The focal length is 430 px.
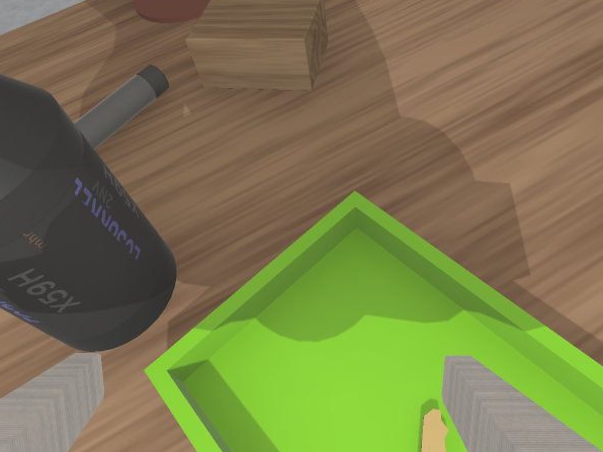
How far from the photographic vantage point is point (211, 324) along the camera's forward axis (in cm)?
16.1

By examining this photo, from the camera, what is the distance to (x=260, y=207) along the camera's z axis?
0.21 metres

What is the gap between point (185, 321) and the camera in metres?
0.18

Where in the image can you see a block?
(260, 40)

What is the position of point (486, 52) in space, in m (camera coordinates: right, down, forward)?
(0.110, -0.103, 0.254)

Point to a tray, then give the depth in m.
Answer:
[363,353], 0.163 m

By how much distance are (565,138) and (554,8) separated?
113 mm

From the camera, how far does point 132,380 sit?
0.17 m

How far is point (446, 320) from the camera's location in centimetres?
16.5

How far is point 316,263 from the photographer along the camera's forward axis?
187mm

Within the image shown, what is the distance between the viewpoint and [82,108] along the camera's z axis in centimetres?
28.1

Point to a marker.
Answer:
[121, 105]

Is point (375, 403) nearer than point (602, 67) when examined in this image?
Yes

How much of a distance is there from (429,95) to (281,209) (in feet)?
0.36

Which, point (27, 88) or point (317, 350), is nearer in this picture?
point (27, 88)

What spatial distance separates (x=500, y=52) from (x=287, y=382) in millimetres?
222

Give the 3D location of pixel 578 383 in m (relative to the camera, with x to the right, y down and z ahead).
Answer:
(0.089, 0.051, 0.140)

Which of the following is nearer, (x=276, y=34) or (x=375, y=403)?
(x=375, y=403)

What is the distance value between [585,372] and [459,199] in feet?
0.29

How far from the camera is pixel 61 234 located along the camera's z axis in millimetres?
129

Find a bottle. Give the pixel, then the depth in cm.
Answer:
[57, 223], 12.6 cm
